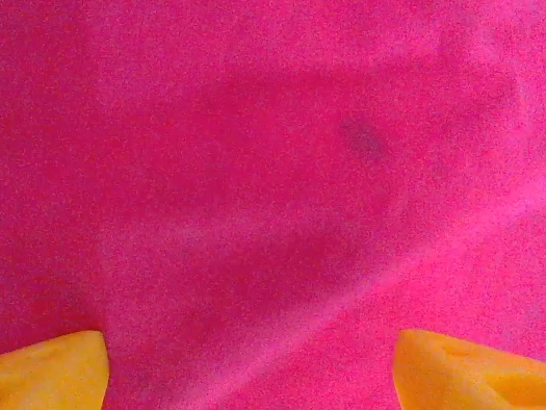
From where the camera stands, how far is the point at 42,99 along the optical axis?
0.08 m

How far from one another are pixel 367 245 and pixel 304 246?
1.8cm

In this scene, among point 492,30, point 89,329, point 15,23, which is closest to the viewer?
point 15,23

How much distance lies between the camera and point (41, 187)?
8.1 centimetres

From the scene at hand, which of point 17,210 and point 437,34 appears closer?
point 17,210

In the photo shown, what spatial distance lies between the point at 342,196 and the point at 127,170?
53mm

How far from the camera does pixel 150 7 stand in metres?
0.08

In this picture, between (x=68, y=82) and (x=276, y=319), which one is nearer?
(x=68, y=82)

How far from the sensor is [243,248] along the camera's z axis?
0.322 ft

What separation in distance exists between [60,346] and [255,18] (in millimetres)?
79

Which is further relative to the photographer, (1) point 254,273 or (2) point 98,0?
(1) point 254,273

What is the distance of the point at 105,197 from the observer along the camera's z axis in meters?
0.09

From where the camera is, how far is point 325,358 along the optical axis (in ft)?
0.39

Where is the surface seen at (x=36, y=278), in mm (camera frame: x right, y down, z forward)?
(-51, 16, 85)

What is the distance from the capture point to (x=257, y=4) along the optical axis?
8.7 centimetres

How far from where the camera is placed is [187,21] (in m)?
0.08

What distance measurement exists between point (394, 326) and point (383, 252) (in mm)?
30

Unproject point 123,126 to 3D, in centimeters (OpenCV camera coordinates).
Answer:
(-3.2, -1.7, 8.5)

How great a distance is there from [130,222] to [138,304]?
0.062 feet

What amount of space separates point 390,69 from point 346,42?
0.049ft

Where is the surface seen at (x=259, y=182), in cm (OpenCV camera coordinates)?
(-0.3, -0.5, 9.7)

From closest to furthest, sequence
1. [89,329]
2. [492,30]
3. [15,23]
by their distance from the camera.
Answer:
[15,23], [89,329], [492,30]

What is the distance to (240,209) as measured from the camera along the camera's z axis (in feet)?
0.32
